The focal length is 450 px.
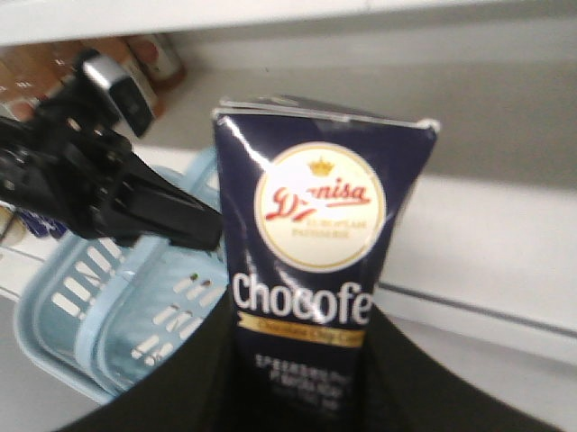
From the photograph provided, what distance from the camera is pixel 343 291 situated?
0.08 metres

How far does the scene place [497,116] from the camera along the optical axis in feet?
1.67

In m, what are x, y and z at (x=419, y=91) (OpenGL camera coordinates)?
(0.175, 0.144, -0.585)

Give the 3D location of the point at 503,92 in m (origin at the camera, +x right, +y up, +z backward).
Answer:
(0.258, 0.129, -0.531)

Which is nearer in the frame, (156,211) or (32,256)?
(156,211)

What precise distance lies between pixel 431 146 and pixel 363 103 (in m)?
0.56

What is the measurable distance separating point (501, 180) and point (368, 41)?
296mm

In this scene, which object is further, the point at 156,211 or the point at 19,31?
the point at 19,31

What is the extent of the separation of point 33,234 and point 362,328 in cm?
72.8

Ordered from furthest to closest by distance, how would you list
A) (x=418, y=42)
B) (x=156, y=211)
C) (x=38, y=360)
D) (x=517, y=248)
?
(x=418, y=42)
(x=517, y=248)
(x=38, y=360)
(x=156, y=211)

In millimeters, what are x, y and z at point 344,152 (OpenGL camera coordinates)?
(10, 8, -77)

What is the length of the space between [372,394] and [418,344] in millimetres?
459

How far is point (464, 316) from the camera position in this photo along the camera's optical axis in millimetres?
370

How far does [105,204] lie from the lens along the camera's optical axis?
0.28 metres

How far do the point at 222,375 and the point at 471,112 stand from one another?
0.53 metres

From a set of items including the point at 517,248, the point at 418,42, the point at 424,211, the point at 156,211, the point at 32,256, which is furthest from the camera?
the point at 32,256

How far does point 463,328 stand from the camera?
37.4 cm

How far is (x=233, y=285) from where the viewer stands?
0.277 feet

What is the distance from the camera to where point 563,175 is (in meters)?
0.42

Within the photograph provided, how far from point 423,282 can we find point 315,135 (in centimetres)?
35.1

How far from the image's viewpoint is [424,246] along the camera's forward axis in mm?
423

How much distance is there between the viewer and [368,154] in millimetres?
77

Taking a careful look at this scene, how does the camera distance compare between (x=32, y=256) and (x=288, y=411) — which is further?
(x=32, y=256)
